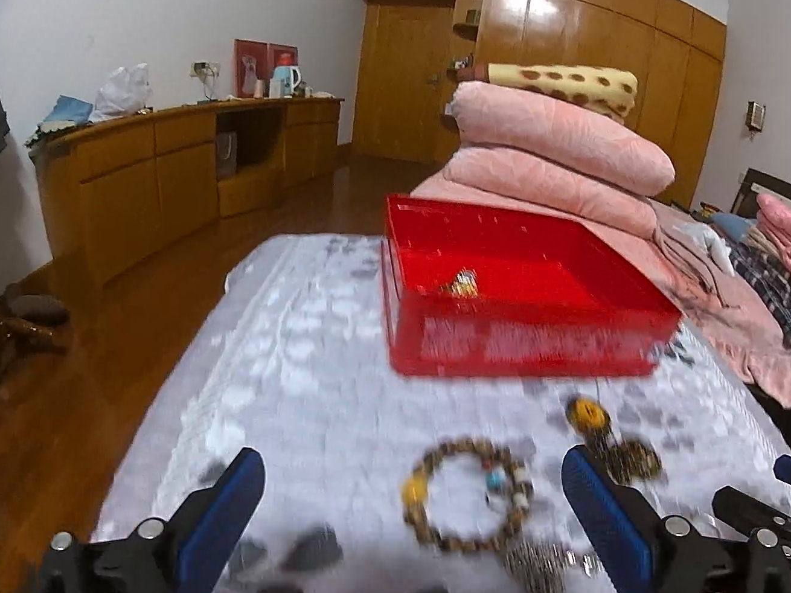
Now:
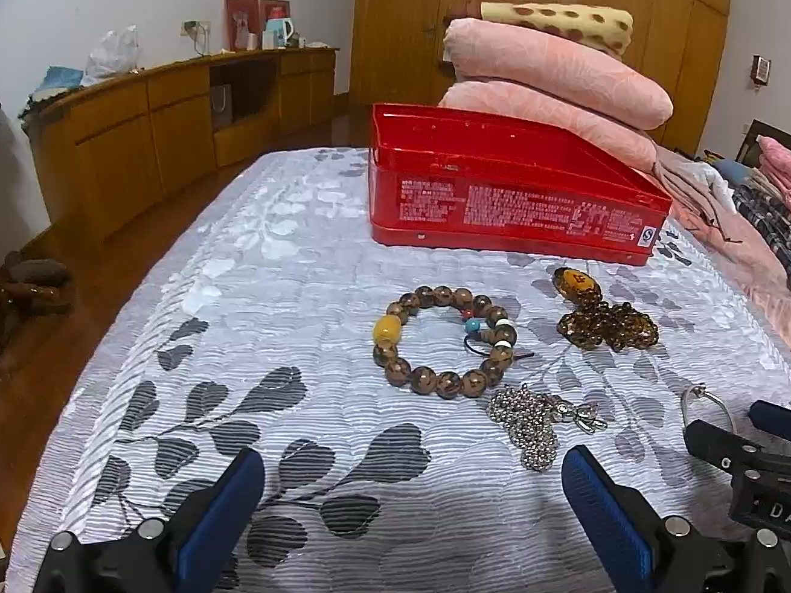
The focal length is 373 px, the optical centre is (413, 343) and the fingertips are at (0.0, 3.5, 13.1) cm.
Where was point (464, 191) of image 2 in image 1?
[484, 328]
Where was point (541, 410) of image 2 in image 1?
[553, 562]
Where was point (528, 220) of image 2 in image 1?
[544, 349]
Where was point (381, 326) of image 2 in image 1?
[409, 488]
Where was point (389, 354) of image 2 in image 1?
[418, 518]
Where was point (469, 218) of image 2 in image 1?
[488, 352]
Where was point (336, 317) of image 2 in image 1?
[363, 470]
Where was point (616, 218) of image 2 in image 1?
[627, 340]
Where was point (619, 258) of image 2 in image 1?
[627, 373]
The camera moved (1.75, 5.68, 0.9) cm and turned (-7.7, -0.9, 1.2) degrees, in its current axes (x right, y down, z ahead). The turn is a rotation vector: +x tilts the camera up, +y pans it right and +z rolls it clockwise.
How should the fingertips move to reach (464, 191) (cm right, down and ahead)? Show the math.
Match in image 1: (484, 328)
Lens distortion: too large to triangulate
Estimated depth ≈ 22.6 cm
Right of the camera ≈ 3.3 cm
Down from the camera ≈ -9.8 cm
From the fingertips = (right, down, depth) - fingertips = (3.3, -9.8, 22.6) - (0.0, 3.5, 13.1) = (3.3, -13.3, 9.5) cm
Is that point where the fingertips would close? no
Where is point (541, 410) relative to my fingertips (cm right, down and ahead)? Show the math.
Match in image 1: (553, 562)
Lens distortion: too large to triangulate
Estimated depth ≈ 15.7 cm
Right of the camera ≈ 5.7 cm
Down from the camera ≈ 3.0 cm
From the fingertips = (right, down, depth) - fingertips = (5.7, 3.0, 15.7) - (0.0, 3.5, 13.1) = (5.7, -0.5, 2.6) cm
Is that point where the fingertips would close? no
